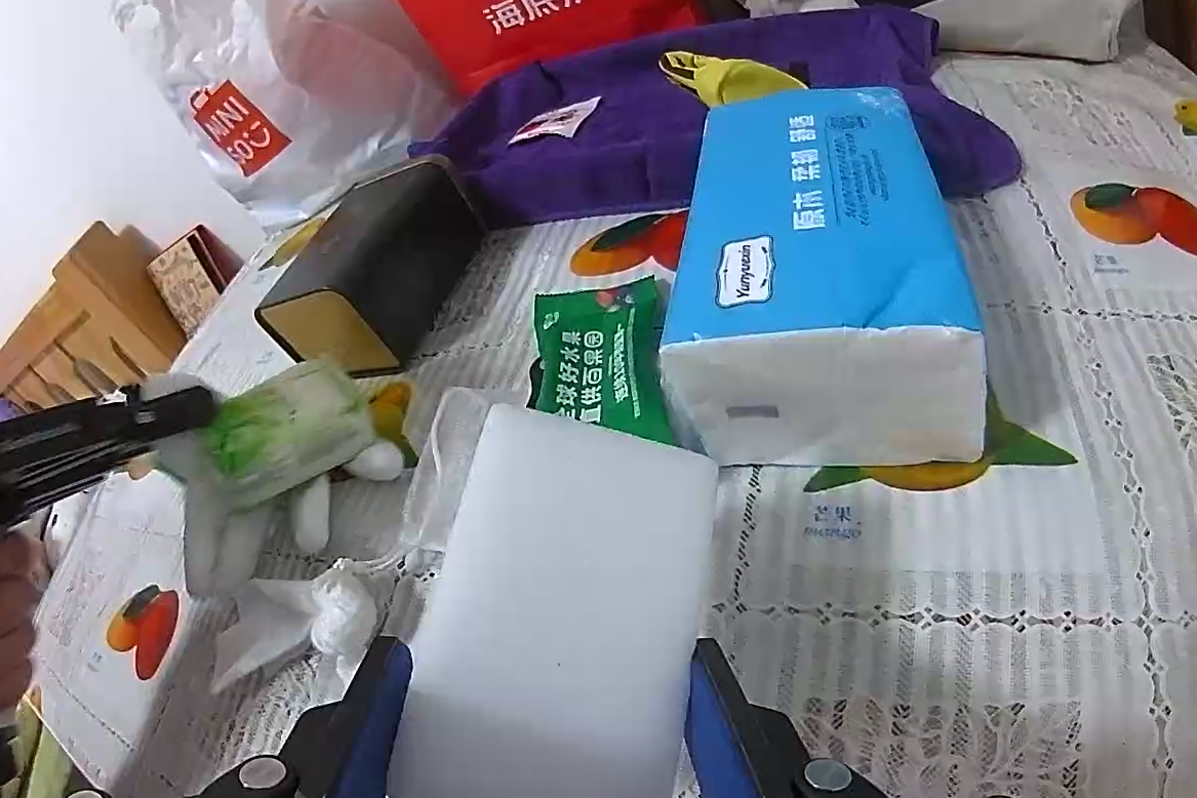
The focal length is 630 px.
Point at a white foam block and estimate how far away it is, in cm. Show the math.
Position in the image: (552, 642)
Edge pixels: (427, 601), (690, 652)
Size in the image = √((690 − 427)² + (652 − 601)²) = 268 px
Actual size ≈ 4.9 cm
Distance = focal length × actual size / size in the image = 630 × 4.9 / 268 = 11.5 cm
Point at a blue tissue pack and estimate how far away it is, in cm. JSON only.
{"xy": [826, 322], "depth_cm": 14.0}
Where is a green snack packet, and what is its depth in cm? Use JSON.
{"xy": [597, 336], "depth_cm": 24.5}
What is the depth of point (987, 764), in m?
0.112
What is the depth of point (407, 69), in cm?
47.7
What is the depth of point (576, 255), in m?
0.308
